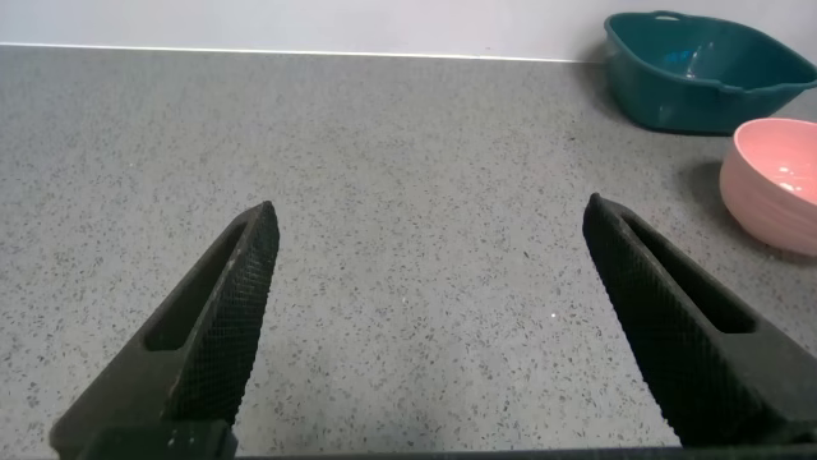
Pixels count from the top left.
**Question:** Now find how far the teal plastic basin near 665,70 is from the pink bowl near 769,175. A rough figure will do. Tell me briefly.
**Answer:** Around 261 mm, point to point.

